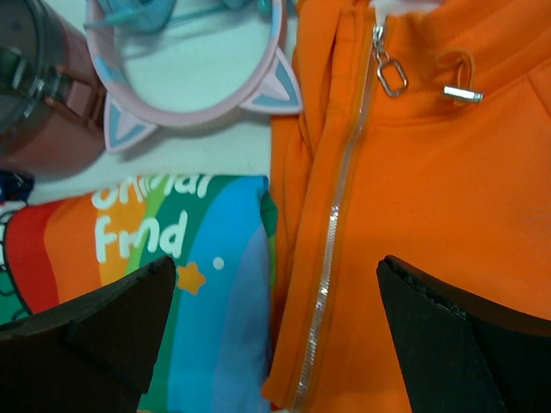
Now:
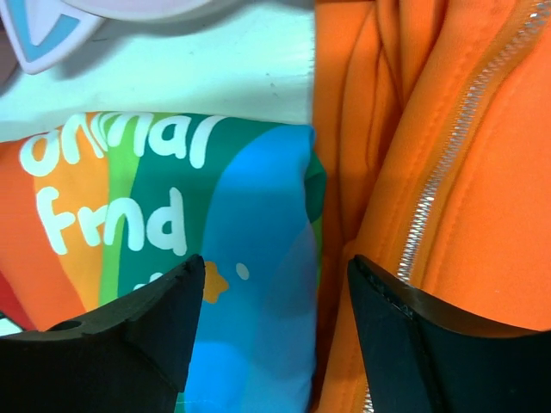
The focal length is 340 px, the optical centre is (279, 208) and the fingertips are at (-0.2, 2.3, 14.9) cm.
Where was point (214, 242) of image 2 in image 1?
[200, 246]
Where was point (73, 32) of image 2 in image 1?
[140, 133]
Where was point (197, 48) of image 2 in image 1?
[207, 144]
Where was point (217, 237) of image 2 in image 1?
[204, 239]
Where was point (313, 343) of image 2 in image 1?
[267, 319]
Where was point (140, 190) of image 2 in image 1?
[162, 214]
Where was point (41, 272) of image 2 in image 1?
[83, 276]
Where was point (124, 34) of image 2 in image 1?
[166, 137]
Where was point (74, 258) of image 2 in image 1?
[109, 266]
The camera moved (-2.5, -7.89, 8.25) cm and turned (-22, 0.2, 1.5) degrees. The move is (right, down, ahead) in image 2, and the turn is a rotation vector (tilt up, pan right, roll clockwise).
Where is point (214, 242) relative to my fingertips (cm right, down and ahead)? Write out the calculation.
In image 1: (200, 246)
Lens distortion: small
Corrected for the turn = (200, 246) rotated by (22, -0.2, -1.5) degrees = (196, 115)
Parallax in y = 115 - 242 = -127 px
Pixels from centre = 115 - 208 = -93 px
Depth = (focal length · move down - pixels from centre · move ahead) / parallax = (340 · (-7.89) - (-93) · 8.25) / (-127) = (-2682.6 - (-767.25)) / (-127) = -1915.35 / (-127) = 15.1 cm
Right of the camera = (x - centre x) · depth / focal length = (214 - 279) · 15.1 / 340 = -2.9 cm
Down from the camera = (y - centre y) · depth / focal length = (242 - 208) · 15.1 / 340 = 1.5 cm
Offset = (right, down, depth) - fingertips = (-2.9, 1.5, 15.1) - (-0.2, 2.3, 14.9) = (-2.7, -0.8, 0.2) cm
Between the fingers? maybe
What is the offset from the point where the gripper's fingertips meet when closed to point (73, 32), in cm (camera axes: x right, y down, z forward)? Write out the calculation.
In image 1: (140, 133)
Lens distortion: small
Corrected for the turn = (140, 133) rotated by (22, -0.2, -1.5) degrees = (109, -21)
Parallax in y = -21 - 32 = -53 px
Pixels from centre = -21 - 208 = -229 px
Depth = (focal length · move down - pixels from centre · move ahead) / parallax = (340 · (-7.89) - (-229) · 8.25) / (-53) = (-2682.6 - (-1889.25)) / (-53) = -793.35 / (-53) = 15.0 cm
Right of the camera ≈ -9.3 cm
Down from the camera ≈ -8.0 cm
Offset = (right, down, depth) - fingertips = (-9.3, -8.0, 15.0) - (-0.2, 2.3, 14.9) = (-9.1, -10.3, 0.1) cm
Between the fingers? no
